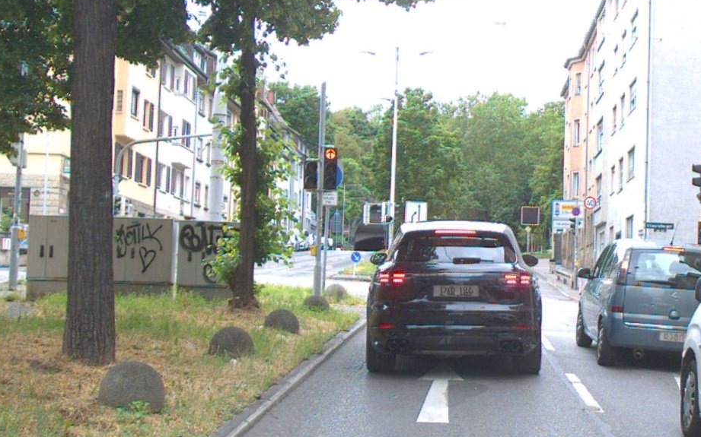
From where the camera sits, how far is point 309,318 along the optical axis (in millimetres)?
19403

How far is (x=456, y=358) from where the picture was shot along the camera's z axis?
1371cm

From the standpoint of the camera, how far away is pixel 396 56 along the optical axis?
56.3 meters

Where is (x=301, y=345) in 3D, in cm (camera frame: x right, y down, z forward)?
(-57, 143, 1464)

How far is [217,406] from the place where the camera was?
9.89 m

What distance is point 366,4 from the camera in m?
20.0

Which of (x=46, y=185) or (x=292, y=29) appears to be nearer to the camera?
(x=292, y=29)

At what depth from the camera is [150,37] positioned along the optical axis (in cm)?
1356

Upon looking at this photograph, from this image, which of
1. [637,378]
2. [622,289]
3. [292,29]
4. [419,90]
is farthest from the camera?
[419,90]

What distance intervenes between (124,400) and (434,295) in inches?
164

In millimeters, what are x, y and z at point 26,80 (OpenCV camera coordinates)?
(-4602, -1881, 18262)

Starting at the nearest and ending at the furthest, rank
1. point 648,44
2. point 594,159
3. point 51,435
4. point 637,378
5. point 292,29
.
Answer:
point 51,435 → point 637,378 → point 292,29 → point 648,44 → point 594,159

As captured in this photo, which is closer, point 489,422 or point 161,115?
point 489,422

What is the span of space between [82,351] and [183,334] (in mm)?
3522

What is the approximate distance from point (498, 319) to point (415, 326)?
2.94ft

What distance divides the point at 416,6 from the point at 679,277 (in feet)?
18.9

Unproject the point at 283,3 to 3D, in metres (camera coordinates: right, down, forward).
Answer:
(-0.89, -2.76, 16.74)

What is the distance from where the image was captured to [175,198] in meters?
78.1

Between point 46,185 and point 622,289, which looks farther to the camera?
point 46,185

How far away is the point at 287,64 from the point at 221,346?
685cm

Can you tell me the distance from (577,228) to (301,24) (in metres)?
52.5

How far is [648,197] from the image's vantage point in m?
44.8

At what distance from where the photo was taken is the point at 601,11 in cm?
6145
